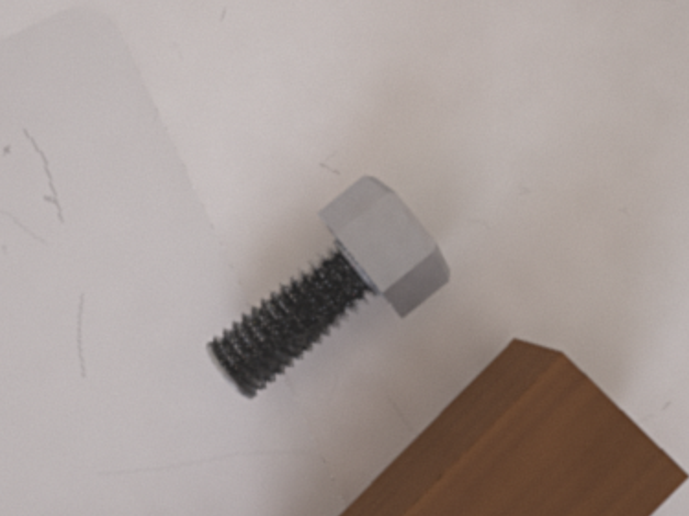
The camera sees the bolt at (315, 302) at a depth of 178 mm.
Seen from the camera, the surface at (485, 74) lies at a depth of 203 mm.
The range from the camera to the block at (487, 500) is 148 mm.
Measured from the camera, the surface at (78, 491) is 200 mm away.
The estimated depth of the surface at (326, 390) from the camera is 200 mm.
The actual distance between the block at (487, 500) and the bolt at (315, 302) is close to 64 mm.
The camera's distance to the surface at (166, 100) is greater than its distance to the surface at (524, 474) by 57 mm.
Measured from the camera, the surface at (243, 223) sits behind the surface at (559, 415) by 54 mm.
